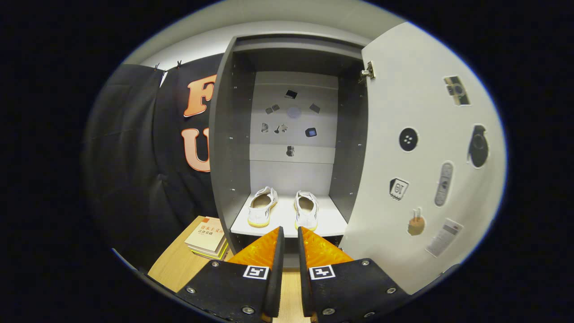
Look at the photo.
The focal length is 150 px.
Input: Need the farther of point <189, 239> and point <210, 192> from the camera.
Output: Point <210, 192>
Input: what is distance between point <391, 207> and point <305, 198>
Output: 31.5 centimeters
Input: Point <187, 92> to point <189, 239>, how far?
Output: 93.9 centimeters
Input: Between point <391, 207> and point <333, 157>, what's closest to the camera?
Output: Point <391, 207>
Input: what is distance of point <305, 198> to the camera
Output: 47.9 centimeters
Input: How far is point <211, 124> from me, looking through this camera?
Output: 25.1 centimeters
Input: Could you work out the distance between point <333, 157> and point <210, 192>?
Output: 74.0 centimeters
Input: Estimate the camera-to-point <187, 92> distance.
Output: 62.8 centimeters
